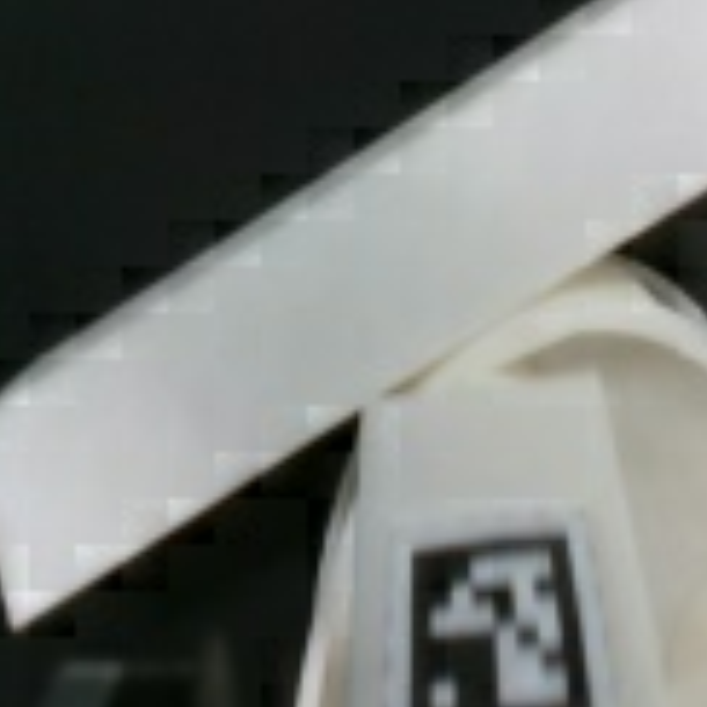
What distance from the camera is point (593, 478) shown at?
123 millimetres

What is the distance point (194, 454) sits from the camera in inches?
5.92

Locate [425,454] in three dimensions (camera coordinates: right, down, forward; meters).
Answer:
(0.010, 0.008, 0.132)

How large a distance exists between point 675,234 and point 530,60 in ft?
0.152

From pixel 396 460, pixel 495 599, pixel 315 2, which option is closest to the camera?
pixel 495 599

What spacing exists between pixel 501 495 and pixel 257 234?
0.154 feet

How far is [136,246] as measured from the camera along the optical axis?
0.179 meters

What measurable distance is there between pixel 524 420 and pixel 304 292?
0.037 meters

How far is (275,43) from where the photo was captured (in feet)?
0.563

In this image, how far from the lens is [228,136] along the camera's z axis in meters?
0.175

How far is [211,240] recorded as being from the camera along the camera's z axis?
177 millimetres

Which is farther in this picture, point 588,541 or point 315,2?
point 315,2

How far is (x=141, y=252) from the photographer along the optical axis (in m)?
0.179

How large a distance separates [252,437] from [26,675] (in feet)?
0.226

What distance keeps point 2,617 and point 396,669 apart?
11.2cm

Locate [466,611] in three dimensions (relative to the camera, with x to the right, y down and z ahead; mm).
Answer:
(14, 17, 110)

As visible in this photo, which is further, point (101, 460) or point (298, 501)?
point (298, 501)

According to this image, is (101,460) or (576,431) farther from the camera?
(101,460)

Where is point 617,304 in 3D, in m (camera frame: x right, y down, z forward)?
(0.042, -0.004, 0.144)

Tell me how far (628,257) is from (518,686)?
0.083 meters

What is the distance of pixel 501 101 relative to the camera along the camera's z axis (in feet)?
0.457

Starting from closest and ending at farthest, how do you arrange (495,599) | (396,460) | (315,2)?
(495,599) → (396,460) → (315,2)

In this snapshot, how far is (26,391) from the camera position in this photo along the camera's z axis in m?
0.151
